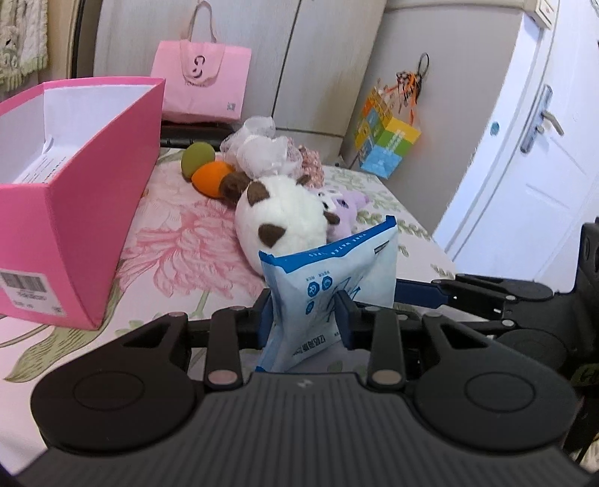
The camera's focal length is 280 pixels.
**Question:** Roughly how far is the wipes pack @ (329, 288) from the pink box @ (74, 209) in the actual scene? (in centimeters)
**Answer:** about 13.7 cm

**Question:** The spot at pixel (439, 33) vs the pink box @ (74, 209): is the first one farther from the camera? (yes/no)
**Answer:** yes

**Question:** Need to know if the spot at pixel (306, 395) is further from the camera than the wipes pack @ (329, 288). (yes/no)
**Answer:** no

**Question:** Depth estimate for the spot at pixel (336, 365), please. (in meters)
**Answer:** about 0.175 m

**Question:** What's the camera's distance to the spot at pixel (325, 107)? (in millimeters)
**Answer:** about 1069 mm

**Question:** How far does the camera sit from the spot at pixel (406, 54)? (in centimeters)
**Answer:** about 80.8 cm

